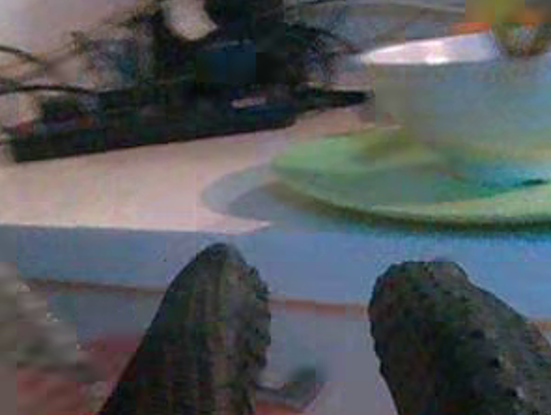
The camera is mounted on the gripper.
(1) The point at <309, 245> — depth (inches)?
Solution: ~14.0 inches
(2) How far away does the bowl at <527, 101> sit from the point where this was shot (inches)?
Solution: ~12.6 inches
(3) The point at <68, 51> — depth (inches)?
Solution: ~33.2 inches
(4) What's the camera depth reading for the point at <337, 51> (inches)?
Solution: ~33.7 inches
